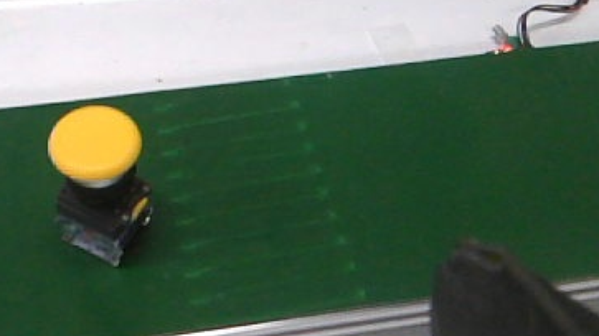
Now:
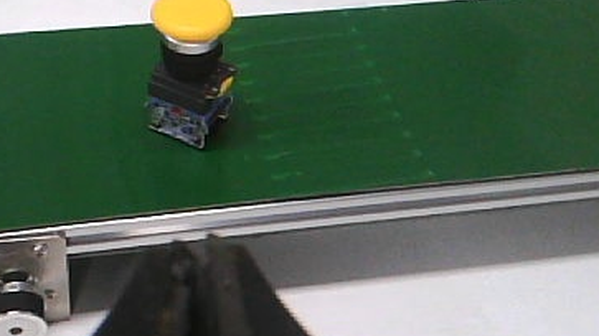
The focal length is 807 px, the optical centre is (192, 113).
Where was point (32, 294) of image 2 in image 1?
out of view
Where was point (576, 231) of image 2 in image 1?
out of view
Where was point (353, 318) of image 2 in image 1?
out of view
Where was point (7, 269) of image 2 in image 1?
out of view
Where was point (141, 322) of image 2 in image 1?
on the gripper
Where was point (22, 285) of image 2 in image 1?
out of view
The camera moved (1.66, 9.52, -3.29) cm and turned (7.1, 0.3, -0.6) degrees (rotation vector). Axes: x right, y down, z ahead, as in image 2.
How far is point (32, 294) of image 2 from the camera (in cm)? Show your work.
In image 1: out of view, so can't triangulate
Estimated depth ≈ 37.5 cm
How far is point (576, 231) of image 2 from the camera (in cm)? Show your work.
In image 1: out of view, so can't triangulate
Estimated depth ≈ 46.7 cm
